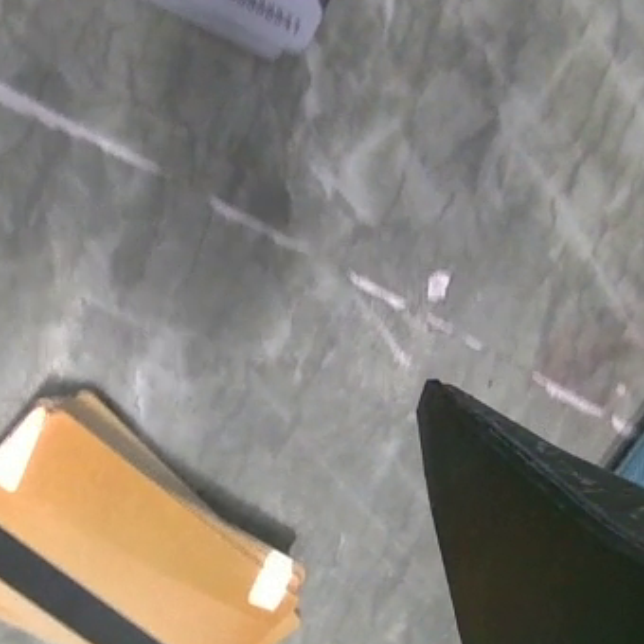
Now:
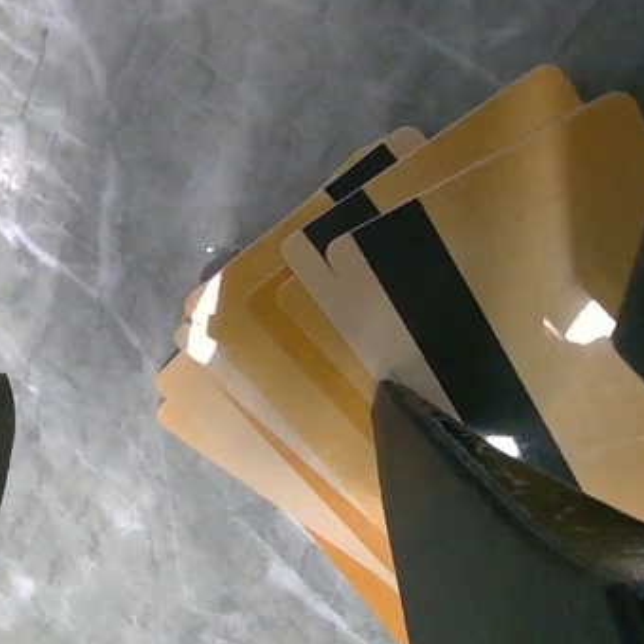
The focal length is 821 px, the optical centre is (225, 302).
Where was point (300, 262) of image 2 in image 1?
moved
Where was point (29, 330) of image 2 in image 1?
out of view
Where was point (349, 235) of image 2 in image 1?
moved
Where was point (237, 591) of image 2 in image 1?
out of view
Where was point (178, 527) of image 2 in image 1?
out of view
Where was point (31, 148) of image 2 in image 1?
out of view
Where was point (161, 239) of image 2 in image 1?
out of view
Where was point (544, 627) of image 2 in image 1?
on the gripper
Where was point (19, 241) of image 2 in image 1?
out of view
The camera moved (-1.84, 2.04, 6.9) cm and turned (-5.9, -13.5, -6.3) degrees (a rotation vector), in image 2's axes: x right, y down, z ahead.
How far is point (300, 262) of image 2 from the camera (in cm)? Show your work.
Same point in image 1: it moved, so can't triangulate
Estimated depth ~ 14.4 cm
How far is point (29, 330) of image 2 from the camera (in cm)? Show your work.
Same point in image 1: out of view, so can't triangulate
Estimated depth ~ 17.3 cm
